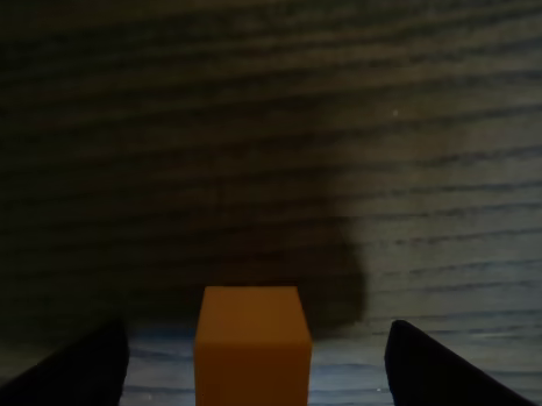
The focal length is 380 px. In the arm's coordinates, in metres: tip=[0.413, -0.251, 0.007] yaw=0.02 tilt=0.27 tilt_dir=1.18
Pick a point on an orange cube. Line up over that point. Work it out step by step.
Orange cube: at (251, 340)
Where the gripper would land: (253, 342)
Offset right in the picture ≈ -0.001 m
Offset up in the picture ≈ 0.008 m
Picture right, in the arm's axes = (cos(yaw), sin(yaw)) = (cos(0.02), sin(0.02)) = (1.000, 0.020)
Picture up, in the arm's axes = (-sin(yaw), cos(yaw)) = (-0.020, 1.000)
Move = offset right × picture right + offset up × picture up = -0.001 × (1.000, 0.020) + 0.008 × (-0.020, 1.000) = (-0.001, 0.008) m
Target = tip + move = (0.413, -0.251) + (-0.001, 0.008) = (0.412, -0.243) m
Distance to move = √((-0.001)² + 0.008²) = 0.008 m
Lined up to begin with (within 0.02 m)? 0.008 < 0.02, so yes
